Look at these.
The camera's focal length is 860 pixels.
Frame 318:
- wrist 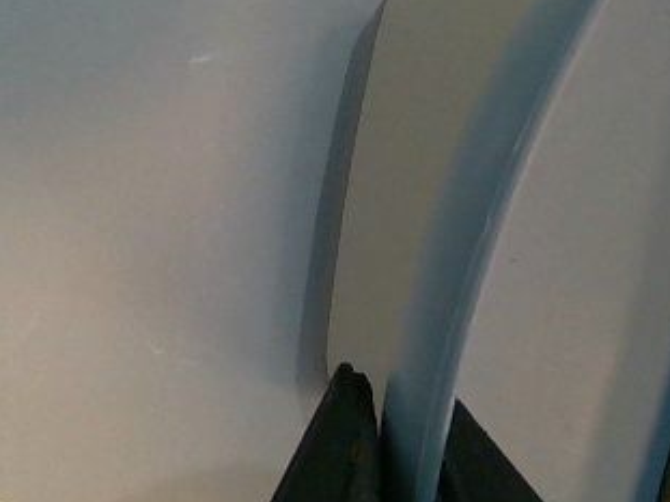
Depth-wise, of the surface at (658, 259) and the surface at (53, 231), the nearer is the surface at (658, 259).
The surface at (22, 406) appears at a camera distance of 359 millimeters.
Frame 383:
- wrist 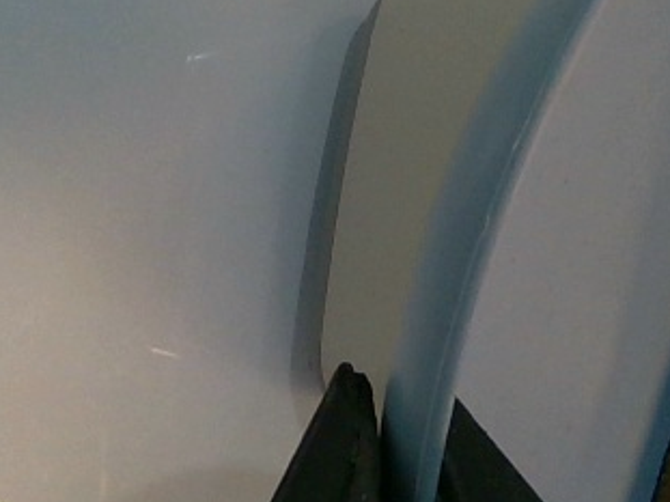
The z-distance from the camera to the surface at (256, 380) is 431 millimeters.
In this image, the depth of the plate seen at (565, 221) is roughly 118 millimeters.
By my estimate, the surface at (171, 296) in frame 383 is 402 millimeters from the camera.
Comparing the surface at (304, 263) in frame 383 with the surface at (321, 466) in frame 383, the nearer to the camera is the surface at (321, 466) in frame 383.
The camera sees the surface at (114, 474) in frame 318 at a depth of 385 millimeters.
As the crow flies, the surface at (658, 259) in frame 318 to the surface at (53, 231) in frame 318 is 288 millimeters.
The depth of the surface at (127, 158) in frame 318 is 384 millimeters.
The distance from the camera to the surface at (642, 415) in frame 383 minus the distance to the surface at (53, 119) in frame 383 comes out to -232 millimeters.
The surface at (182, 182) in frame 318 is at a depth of 401 millimeters.
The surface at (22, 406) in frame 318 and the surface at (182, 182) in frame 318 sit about 122 millimeters from each other.
